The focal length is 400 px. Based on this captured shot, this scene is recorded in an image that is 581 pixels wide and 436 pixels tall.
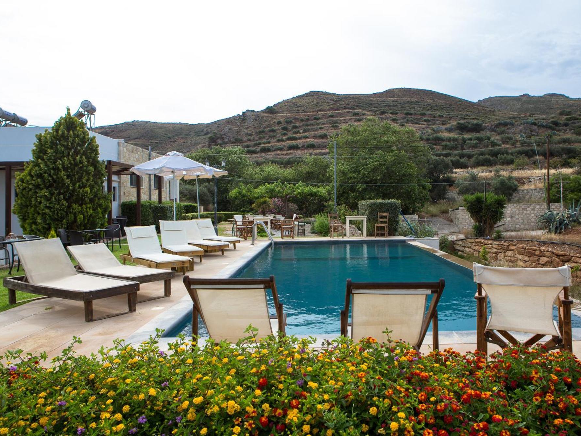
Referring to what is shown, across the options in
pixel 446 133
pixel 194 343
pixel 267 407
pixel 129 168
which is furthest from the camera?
pixel 446 133

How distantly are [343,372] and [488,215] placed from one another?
43.7 feet

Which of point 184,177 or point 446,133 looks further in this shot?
point 446,133

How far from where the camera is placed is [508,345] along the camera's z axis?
258 cm

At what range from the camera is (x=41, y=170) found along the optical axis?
8457 mm

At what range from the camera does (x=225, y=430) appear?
1443mm

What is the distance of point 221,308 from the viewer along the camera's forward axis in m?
2.77

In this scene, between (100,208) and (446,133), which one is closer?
(100,208)

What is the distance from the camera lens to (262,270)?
8.33 meters

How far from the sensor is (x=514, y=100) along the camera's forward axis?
5534 centimetres

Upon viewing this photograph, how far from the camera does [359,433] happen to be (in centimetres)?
140

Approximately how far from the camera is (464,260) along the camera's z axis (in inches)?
350

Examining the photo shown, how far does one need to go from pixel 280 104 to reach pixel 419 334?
56.3 meters

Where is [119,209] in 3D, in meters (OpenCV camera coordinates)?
(-6.84, -0.33, 16.16)

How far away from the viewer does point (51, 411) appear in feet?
5.07

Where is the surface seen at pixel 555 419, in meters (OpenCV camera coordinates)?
(1.00, 0.76, 1.50)

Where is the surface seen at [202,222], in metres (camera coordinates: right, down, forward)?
(-2.36, 0.13, 10.76)

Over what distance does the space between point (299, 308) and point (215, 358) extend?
3587 mm

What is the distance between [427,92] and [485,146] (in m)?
21.0

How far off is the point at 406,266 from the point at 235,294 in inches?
265

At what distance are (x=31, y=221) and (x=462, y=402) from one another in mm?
9218

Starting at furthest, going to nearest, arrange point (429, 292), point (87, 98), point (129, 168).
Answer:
point (87, 98) > point (129, 168) > point (429, 292)

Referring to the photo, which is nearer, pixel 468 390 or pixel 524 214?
pixel 468 390
